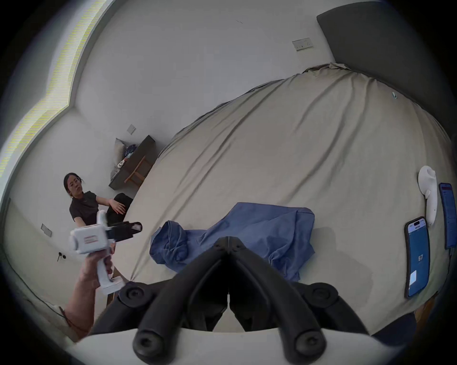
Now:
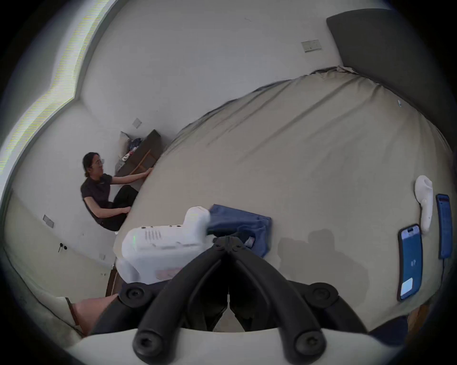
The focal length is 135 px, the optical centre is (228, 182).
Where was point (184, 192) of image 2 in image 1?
[179, 196]
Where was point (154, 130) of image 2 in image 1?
[149, 136]
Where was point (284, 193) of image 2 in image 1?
[281, 192]
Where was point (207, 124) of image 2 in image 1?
[201, 127]
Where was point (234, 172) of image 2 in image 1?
[229, 174]
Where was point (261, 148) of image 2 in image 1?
[255, 147]
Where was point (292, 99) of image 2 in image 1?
[285, 97]
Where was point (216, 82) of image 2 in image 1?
[208, 85]
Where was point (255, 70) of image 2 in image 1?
[247, 71]
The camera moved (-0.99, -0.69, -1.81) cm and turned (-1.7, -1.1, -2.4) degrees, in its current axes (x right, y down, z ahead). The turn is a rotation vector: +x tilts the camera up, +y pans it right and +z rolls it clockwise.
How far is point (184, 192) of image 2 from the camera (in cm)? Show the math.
In image 1: (179, 196)
Lens distortion: small
With the camera's turn undone = (179, 196) rotated by (1.7, 1.1, 2.4) degrees = (182, 190)
Shift in x = 182 - 184 = -2 px, too small to triangulate
Estimated depth ≈ 57.5 cm
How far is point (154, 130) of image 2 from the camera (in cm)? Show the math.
In image 1: (149, 136)
Lens distortion: too large to triangulate
Estimated depth ≈ 159.0 cm
